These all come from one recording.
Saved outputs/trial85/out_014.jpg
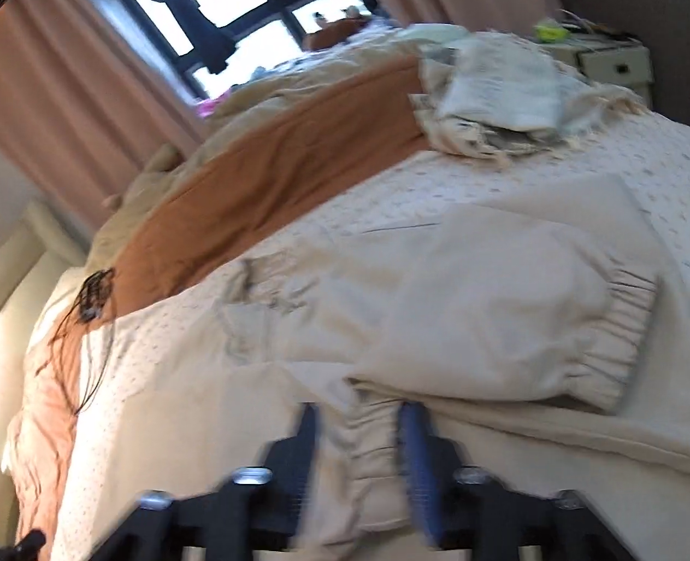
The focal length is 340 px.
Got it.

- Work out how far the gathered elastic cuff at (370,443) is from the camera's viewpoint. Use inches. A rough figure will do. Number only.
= 8
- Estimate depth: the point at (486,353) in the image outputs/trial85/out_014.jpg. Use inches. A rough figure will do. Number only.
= 8
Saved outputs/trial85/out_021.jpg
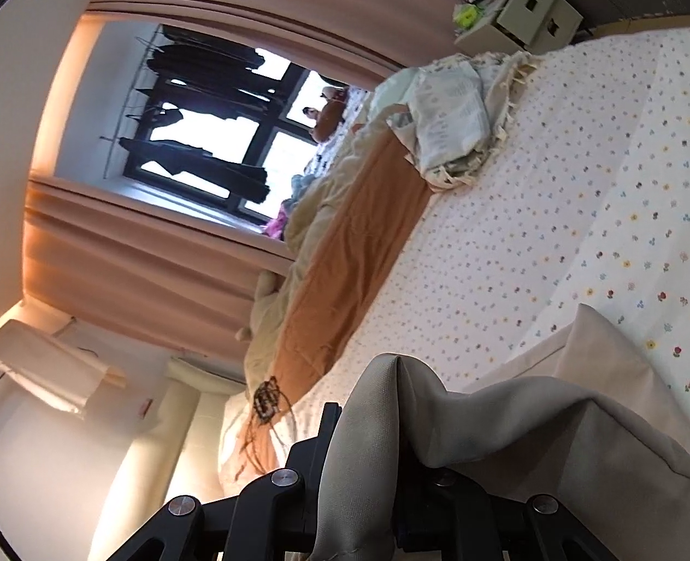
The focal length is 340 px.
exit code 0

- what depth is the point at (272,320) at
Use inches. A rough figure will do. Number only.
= 55
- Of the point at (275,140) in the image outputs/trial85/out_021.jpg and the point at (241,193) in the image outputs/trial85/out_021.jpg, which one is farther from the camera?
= point at (275,140) in the image outputs/trial85/out_021.jpg
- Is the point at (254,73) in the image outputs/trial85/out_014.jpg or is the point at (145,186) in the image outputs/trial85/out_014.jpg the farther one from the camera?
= point at (254,73) in the image outputs/trial85/out_014.jpg
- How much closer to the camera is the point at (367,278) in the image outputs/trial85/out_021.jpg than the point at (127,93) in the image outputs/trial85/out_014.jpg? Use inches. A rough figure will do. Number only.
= 6
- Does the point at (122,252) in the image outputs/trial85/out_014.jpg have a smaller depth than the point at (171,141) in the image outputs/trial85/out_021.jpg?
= Yep.
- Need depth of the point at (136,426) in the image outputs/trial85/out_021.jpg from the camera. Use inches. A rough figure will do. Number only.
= 57
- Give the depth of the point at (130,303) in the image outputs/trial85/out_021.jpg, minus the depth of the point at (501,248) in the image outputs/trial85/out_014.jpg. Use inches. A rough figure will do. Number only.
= 57
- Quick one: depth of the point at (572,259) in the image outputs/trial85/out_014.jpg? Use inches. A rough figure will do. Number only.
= 8
